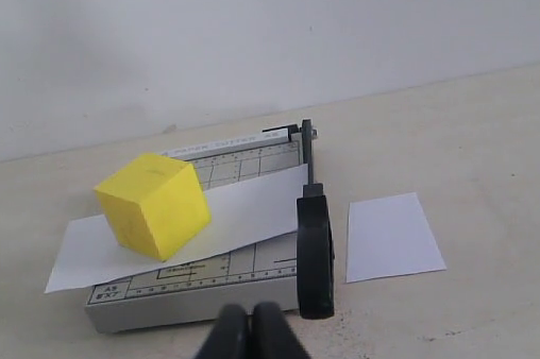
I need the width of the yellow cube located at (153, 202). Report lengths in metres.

0.085 metres

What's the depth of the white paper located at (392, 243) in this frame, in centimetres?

44.0 centimetres

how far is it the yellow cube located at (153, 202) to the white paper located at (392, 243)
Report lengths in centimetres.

20.0 centimetres

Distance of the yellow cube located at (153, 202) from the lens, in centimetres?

40.4 centimetres

